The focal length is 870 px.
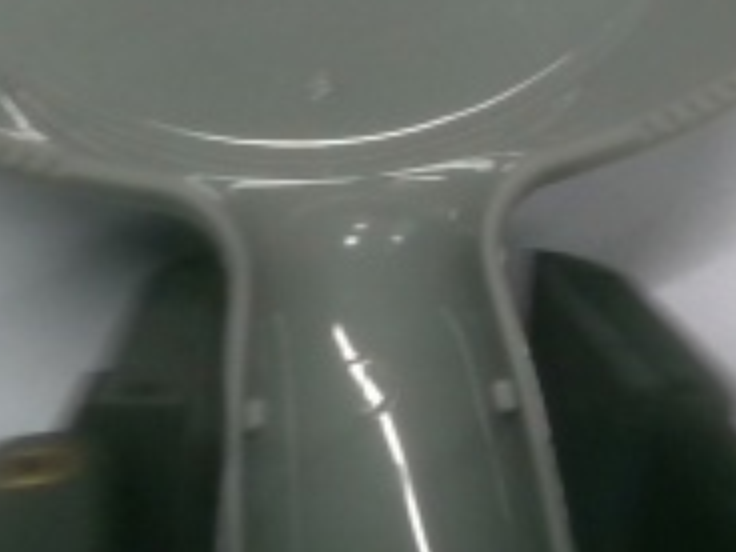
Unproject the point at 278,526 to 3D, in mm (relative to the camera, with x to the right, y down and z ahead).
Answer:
(-8, 23, 79)

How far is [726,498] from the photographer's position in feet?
0.23

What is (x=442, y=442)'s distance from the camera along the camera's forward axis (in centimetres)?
8.4

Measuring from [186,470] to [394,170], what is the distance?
51 millimetres

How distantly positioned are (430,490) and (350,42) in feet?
0.24

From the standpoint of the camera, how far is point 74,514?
6.2 centimetres

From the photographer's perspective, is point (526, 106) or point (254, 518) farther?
point (526, 106)

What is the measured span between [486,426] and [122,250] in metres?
0.05

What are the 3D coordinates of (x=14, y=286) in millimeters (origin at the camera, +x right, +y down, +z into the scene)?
(-51, 1, 122)

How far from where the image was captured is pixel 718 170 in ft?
0.44

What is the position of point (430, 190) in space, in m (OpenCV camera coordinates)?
(0.007, -0.010, 0.101)

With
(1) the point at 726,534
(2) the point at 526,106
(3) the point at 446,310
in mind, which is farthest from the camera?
(2) the point at 526,106

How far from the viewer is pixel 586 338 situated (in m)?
0.09

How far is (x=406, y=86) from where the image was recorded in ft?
0.41

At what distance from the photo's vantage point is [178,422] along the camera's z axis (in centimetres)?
7.2

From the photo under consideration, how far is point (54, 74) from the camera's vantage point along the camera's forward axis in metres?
0.13

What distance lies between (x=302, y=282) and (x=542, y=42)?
0.06 meters

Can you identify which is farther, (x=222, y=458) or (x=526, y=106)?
(x=526, y=106)

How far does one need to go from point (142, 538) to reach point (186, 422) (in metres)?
0.01

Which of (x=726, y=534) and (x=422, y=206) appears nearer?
(x=726, y=534)

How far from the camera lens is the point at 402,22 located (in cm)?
13.2

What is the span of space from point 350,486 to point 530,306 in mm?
29

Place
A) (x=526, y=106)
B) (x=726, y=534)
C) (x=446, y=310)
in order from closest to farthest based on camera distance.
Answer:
(x=726, y=534) → (x=446, y=310) → (x=526, y=106)
